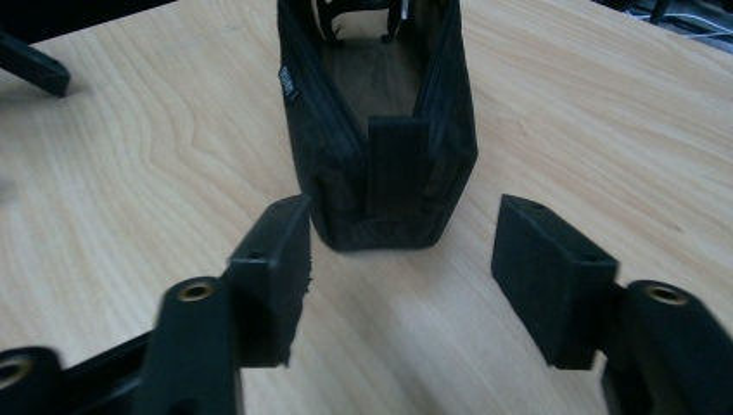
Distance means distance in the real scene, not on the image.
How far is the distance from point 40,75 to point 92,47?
7.0 centimetres

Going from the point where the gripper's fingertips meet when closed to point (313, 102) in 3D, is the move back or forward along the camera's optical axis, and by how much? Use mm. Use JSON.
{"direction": "forward", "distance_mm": 30}

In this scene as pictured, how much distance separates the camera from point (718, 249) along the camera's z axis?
180 mm

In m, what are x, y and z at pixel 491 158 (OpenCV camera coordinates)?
(0.074, -0.029, 0.220)

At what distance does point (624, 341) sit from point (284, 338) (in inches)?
2.53

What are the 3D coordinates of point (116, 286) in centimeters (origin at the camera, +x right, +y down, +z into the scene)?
(-11.5, 3.6, 17.2)

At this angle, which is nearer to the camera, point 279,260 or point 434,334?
point 279,260

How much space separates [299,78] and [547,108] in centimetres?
17.8

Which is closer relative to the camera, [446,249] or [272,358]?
[272,358]

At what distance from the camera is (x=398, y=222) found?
0.162m

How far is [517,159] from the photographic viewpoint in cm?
21.9

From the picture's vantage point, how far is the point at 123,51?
0.298m

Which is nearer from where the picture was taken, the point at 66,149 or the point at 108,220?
the point at 108,220

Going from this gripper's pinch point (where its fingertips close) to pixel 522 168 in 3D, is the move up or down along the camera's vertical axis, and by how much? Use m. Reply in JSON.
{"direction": "up", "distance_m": 0.029}

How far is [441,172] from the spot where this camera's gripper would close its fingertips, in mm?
41

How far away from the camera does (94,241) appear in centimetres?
18.7

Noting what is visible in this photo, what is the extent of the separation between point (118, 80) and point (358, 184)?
9.38 inches

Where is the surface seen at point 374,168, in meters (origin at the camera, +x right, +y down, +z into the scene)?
(0.003, -0.013, 0.130)

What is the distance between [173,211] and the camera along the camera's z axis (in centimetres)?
19.8

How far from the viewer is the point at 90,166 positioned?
219 millimetres

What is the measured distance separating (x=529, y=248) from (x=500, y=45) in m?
0.262

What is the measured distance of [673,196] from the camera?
201 millimetres

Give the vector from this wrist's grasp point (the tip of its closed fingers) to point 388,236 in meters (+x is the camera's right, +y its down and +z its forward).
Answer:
(0.001, 0.006, 0.056)

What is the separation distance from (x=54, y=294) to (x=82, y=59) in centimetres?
21.3

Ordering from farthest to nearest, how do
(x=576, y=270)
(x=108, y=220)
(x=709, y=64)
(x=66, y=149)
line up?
(x=709, y=64) > (x=66, y=149) > (x=108, y=220) > (x=576, y=270)

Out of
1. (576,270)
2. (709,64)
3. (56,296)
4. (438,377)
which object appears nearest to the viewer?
(576,270)

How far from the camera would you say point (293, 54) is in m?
0.151
